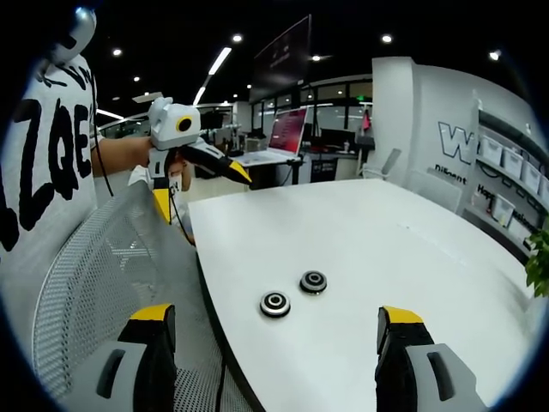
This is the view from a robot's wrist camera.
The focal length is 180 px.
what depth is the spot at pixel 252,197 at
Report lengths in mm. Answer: 631 millimetres
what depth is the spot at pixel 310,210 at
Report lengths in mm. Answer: 553 millimetres
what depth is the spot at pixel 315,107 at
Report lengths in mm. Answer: 3317 millimetres
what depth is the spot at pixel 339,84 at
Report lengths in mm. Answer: 2689 millimetres
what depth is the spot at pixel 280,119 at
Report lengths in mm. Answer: 839 millimetres
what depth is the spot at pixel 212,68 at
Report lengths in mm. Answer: 2094 millimetres
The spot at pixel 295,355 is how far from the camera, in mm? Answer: 177 millimetres
